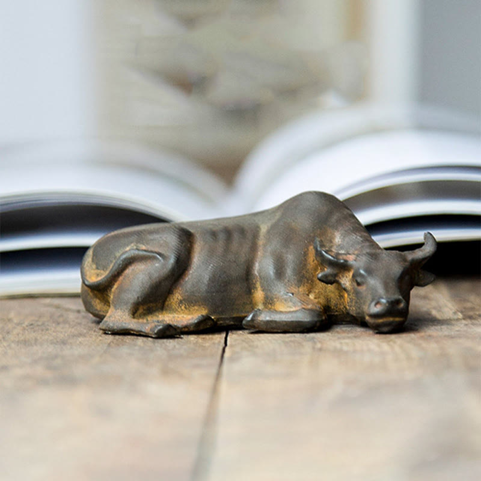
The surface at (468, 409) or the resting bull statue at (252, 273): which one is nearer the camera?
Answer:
the surface at (468, 409)
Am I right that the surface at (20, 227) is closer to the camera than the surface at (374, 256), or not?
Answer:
no
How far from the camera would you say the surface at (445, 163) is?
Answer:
around 13.8 inches
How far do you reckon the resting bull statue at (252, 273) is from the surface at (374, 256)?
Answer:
around 1.3 inches
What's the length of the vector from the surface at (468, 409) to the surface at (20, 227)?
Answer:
around 7.0 inches
